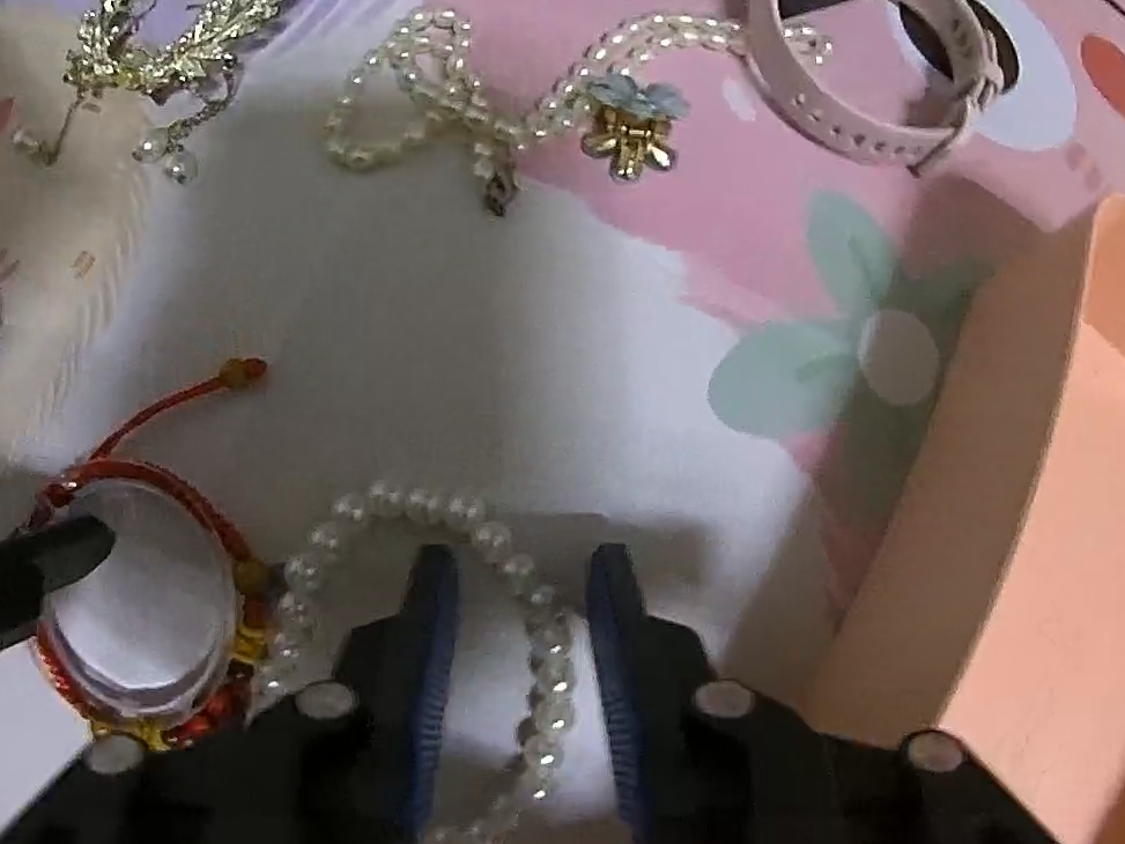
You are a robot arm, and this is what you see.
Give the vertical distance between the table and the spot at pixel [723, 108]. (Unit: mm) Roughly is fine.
0 mm.
